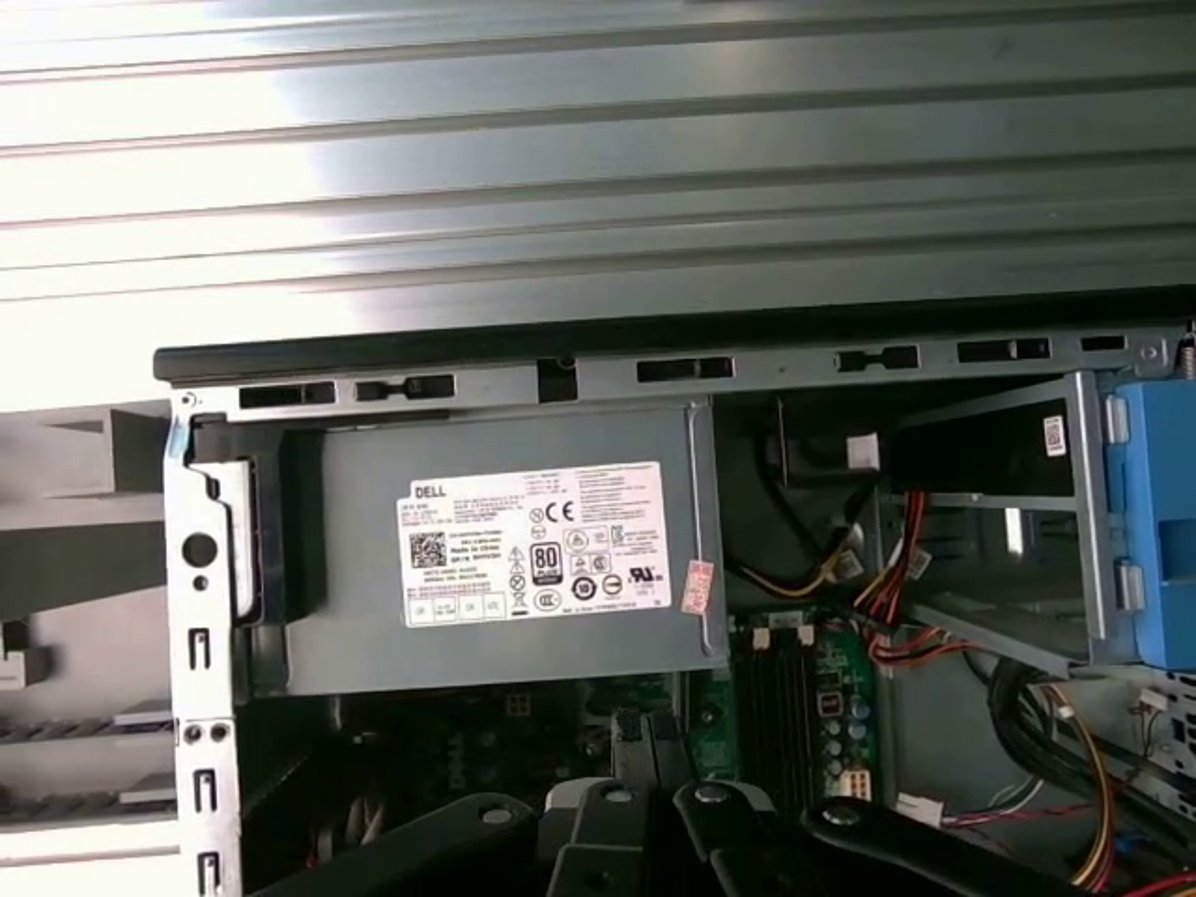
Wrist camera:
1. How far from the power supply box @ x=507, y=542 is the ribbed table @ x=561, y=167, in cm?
Roughly 24.3 centimeters.
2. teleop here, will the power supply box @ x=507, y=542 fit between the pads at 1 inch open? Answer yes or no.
no
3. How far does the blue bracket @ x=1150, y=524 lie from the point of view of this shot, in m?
The camera is 0.206 meters from the blue bracket @ x=1150, y=524.
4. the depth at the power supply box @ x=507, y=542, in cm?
It's about 21.5 centimeters away.
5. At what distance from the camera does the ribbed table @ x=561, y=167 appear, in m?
It's about 0.382 meters away.
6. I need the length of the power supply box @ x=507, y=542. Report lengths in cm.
Maybe 11.4 centimeters.
